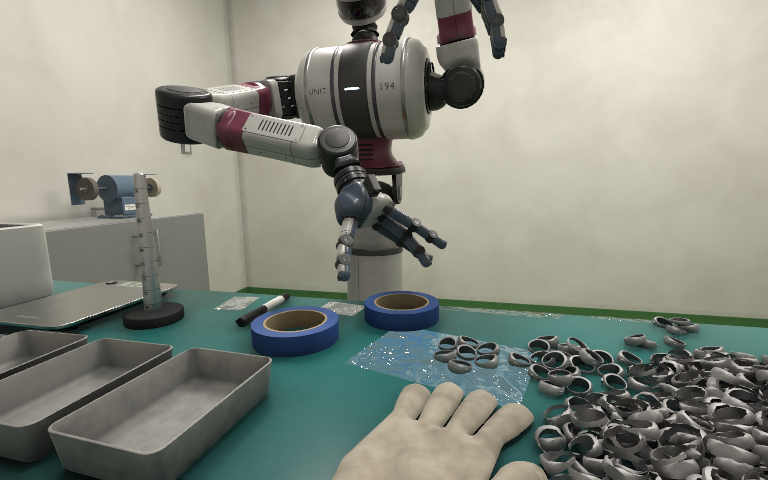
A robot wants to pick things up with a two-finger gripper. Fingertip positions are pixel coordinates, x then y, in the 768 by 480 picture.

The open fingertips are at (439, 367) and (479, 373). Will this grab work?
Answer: Yes

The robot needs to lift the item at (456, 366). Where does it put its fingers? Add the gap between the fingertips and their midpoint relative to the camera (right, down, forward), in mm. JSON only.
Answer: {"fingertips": [[429, 365], [490, 375]], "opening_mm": 65, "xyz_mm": [80, 140, 406]}

